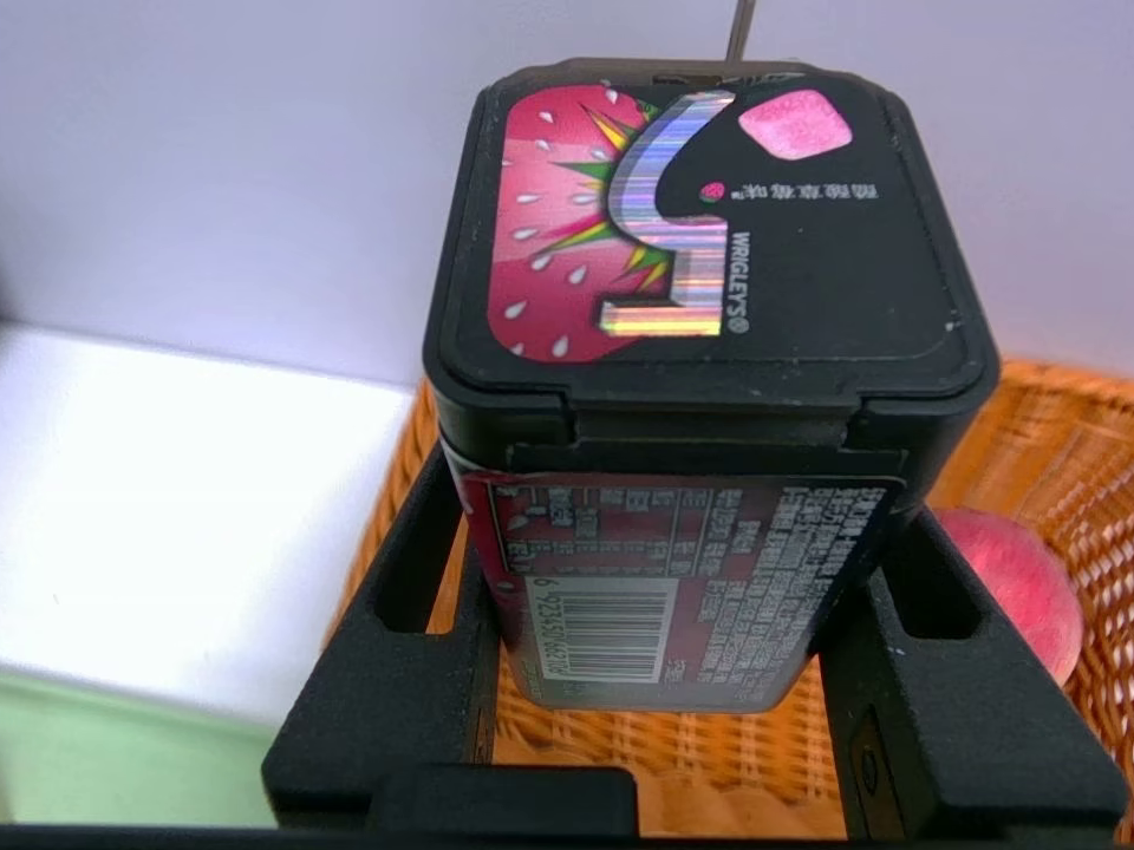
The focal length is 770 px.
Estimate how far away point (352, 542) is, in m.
0.336
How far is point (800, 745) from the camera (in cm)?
27.9
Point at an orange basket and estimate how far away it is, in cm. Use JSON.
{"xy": [1095, 456], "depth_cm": 29.6}
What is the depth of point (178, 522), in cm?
33.6
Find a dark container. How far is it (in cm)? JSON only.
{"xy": [711, 358], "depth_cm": 6.3}
